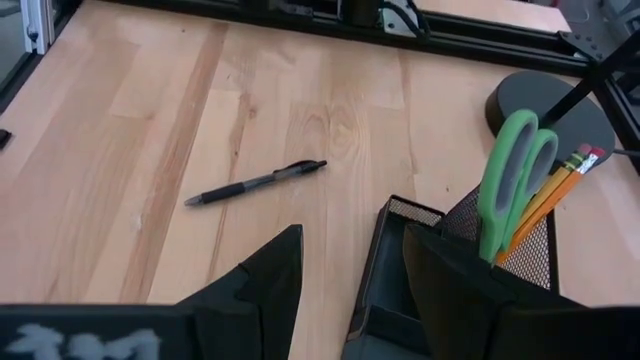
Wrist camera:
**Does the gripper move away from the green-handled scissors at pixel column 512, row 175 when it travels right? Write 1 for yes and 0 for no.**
0

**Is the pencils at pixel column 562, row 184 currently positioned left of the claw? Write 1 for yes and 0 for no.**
0

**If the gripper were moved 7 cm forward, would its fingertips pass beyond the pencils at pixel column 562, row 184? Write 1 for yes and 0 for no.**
0

